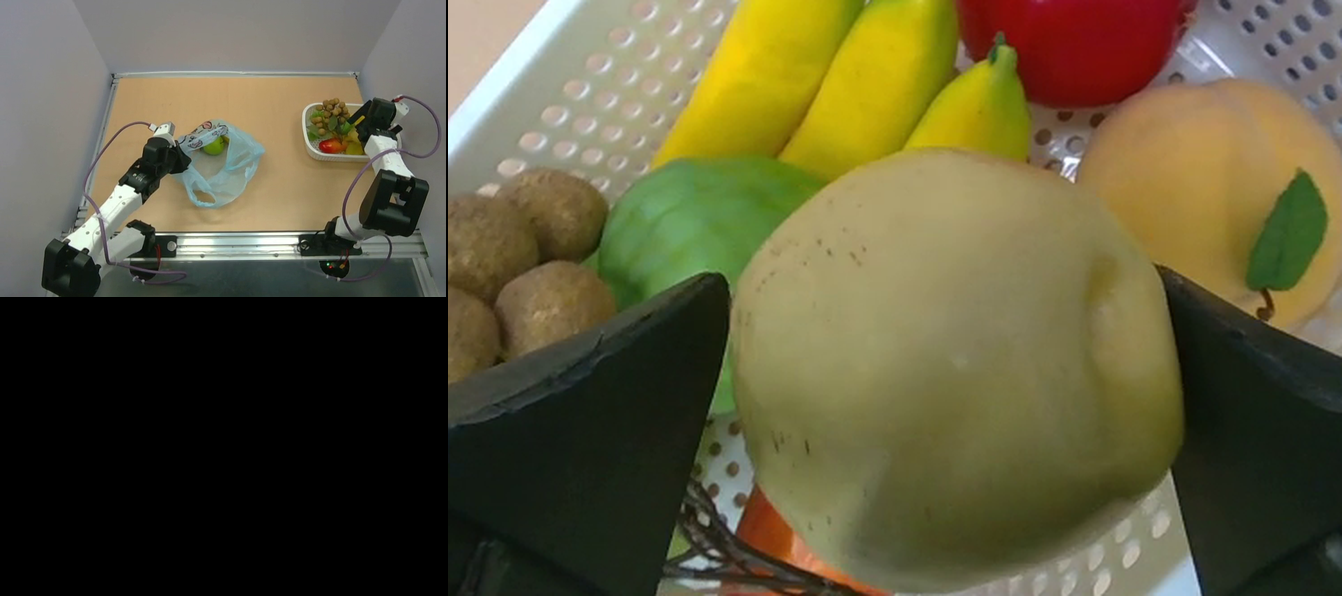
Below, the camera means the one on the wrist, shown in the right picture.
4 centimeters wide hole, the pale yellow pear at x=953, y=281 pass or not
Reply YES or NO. NO
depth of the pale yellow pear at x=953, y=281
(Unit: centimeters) ~9.9 centimeters
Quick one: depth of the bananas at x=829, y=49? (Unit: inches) ~7.7 inches
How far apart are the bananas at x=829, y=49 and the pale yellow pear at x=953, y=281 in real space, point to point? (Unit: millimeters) ~114 millimeters
